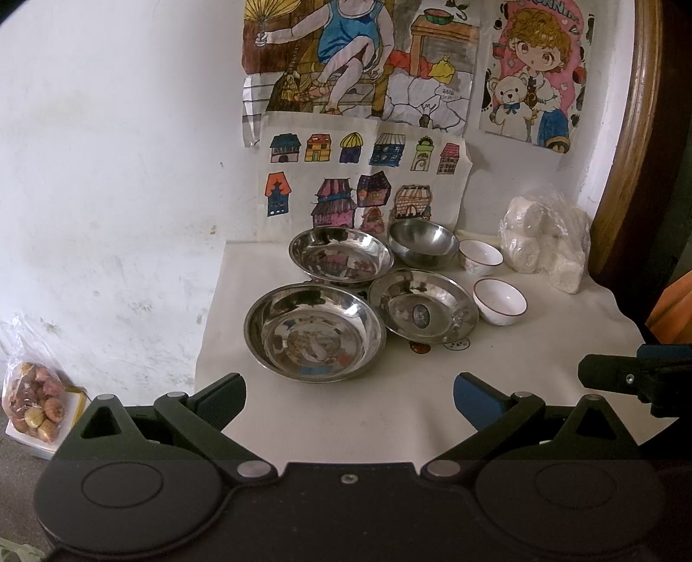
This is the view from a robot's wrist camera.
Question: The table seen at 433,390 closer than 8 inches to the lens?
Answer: No

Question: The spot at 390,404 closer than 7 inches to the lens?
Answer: No

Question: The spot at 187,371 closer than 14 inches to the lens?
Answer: No

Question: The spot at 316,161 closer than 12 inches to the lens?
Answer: No

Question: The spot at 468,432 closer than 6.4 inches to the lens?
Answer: No

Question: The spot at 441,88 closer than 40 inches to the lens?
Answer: Yes

